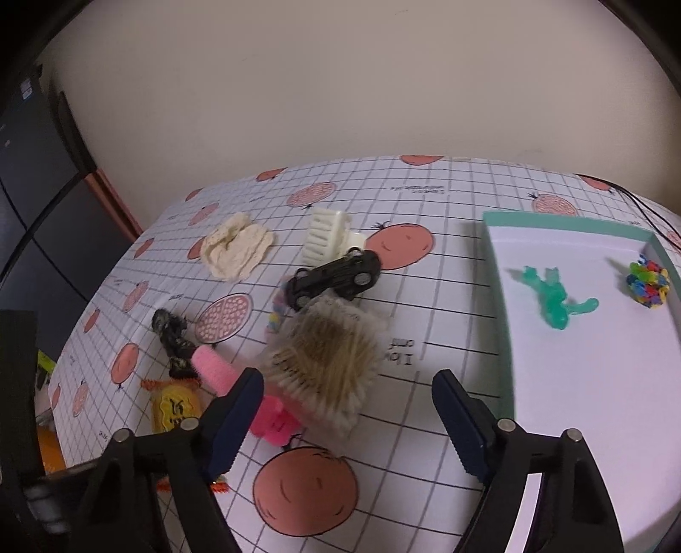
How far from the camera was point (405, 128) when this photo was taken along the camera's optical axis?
0.356 metres

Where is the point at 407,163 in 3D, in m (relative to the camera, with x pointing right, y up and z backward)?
(0.092, 0.202, -0.342)

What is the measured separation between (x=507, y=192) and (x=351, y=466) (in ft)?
1.051

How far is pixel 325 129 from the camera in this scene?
40.8 cm

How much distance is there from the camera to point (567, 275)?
0.529 feet

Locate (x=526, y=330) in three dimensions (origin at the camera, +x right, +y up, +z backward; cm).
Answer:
(12.6, -2.1, -15.0)

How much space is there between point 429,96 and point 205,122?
0.539 meters

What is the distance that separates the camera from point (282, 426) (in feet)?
0.480

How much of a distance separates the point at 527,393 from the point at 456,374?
0.050 meters

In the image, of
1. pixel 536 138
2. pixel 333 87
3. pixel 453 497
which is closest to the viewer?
pixel 453 497

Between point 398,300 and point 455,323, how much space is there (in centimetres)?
4.8

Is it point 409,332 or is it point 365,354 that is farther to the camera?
point 409,332

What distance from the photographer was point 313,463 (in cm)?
14.0

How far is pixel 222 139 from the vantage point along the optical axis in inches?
20.11

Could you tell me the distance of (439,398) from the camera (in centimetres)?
9.9

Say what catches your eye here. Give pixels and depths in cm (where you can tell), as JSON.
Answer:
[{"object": "cream cloth", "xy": [236, 244], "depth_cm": 26.1}, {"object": "multicoloured ball", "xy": [647, 283]}, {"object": "teal-rimmed white tray", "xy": [498, 298], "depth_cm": 15.5}, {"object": "white comb", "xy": [325, 233], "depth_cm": 20.6}, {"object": "black toy car", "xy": [336, 276], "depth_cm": 18.5}]

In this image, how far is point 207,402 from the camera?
18.6 centimetres

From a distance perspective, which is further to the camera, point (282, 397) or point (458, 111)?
point (458, 111)
